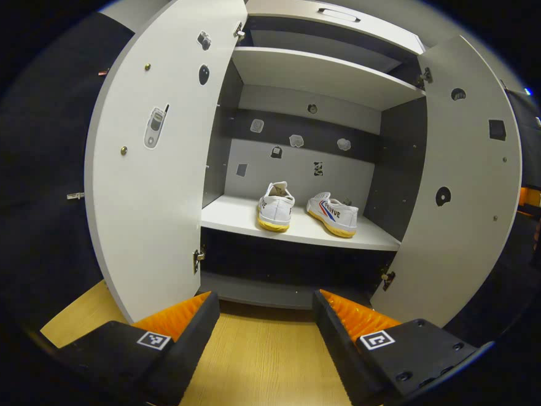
> Does the camera see the surface at <233, 245> from a shorter distance than the surface at <197, 337>?
No.
> Estimate how far the surface at <418, 295> lies from the surface at <158, 97> in the physical scene. I need it in cm.
About 52.8 cm.
> depth from camera for the surface at <237, 91>
I need it in cm.
About 50.4 cm.
> Camera distance of the surface at <384, 99>? I need it in cm.
About 45.1 cm.
